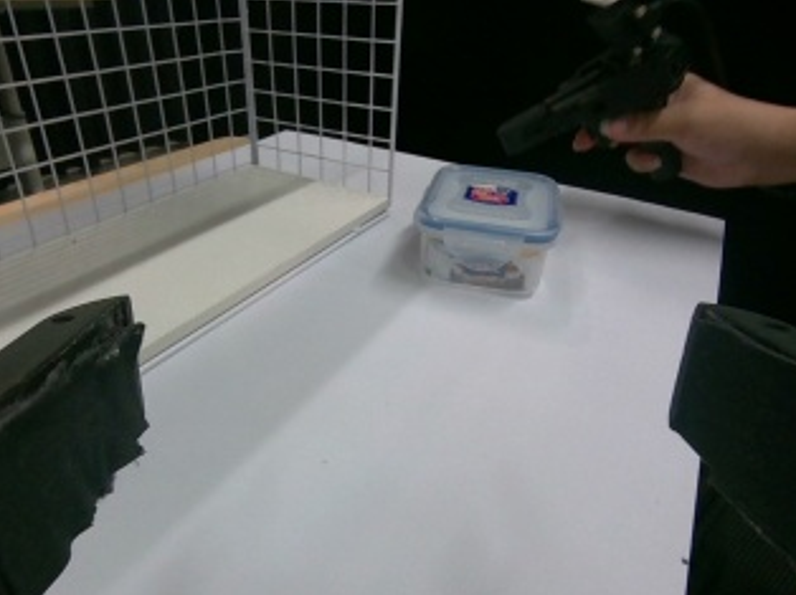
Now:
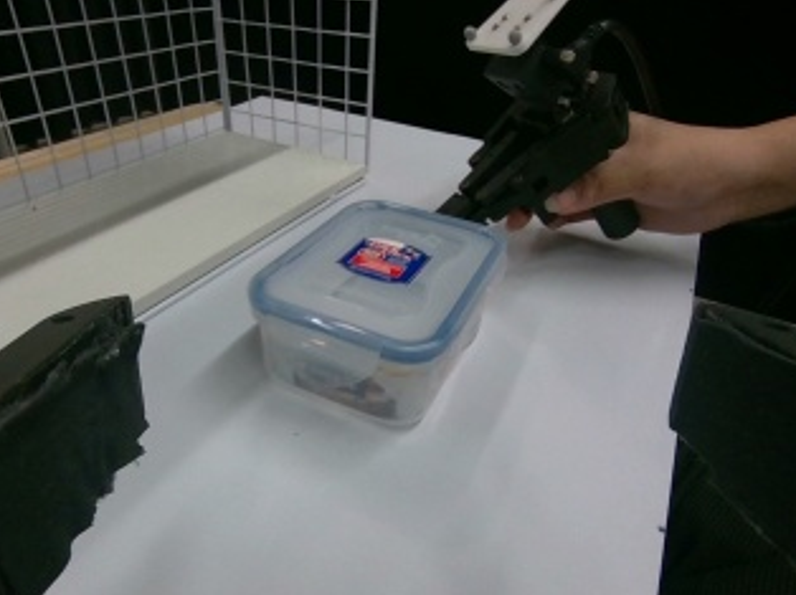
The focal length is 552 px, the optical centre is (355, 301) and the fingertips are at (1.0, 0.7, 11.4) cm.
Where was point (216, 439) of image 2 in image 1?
[245, 467]
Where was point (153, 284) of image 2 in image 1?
[174, 323]
